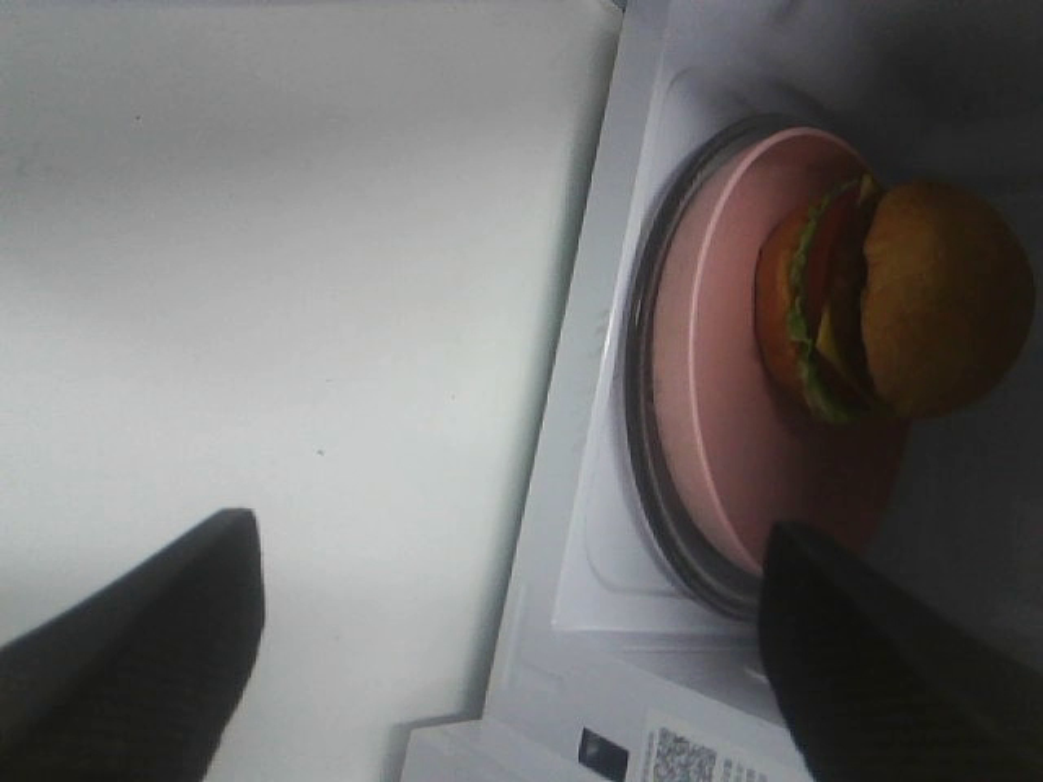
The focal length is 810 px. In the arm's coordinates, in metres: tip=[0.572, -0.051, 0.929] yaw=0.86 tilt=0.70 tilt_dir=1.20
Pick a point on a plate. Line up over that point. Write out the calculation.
Plate: at (717, 408)
Going straight down, the gripper lands at: (153, 388)
Gap right in the picture: about 0.230 m
Gap up in the picture: about -0.026 m
Picture right, in the arm's axes = (cos(yaw), sin(yaw)) = (cos(0.86), sin(0.86)) = (0.652, 0.758)
Picture up, in the arm's axes = (-sin(yaw), cos(yaw)) = (-0.758, 0.652)
Move = gap right * picture right + gap up * picture up = 0.230 * (0.652, 0.758) + (-0.026) * (-0.758, 0.652) = (0.170, 0.157) m
Goal = tip + move = (0.572, -0.051) + (0.170, 0.157) = (0.742, 0.106) m
Distance to move = sqrt(0.170^2 + 0.157^2) = 0.231 m
Lined up to begin with (within 0.02 m)? 0.231 >= 0.02, so no
